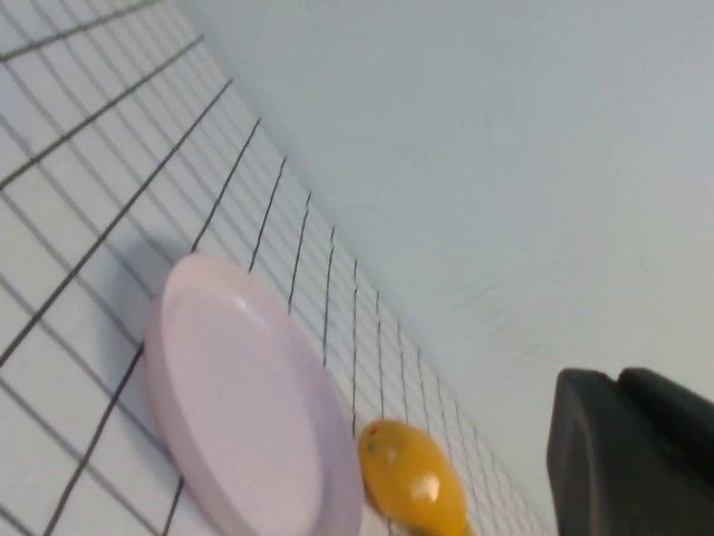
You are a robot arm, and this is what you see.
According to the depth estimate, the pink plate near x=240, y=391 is 41cm from the camera.
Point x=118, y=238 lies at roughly 38cm from the camera.
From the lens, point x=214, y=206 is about 53cm away.
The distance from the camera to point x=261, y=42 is 72cm.
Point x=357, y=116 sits 75cm from the camera.
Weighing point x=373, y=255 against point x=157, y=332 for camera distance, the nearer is point x=157, y=332.
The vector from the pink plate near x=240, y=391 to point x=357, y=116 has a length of 43cm.
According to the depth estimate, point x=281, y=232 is 64cm from the camera.
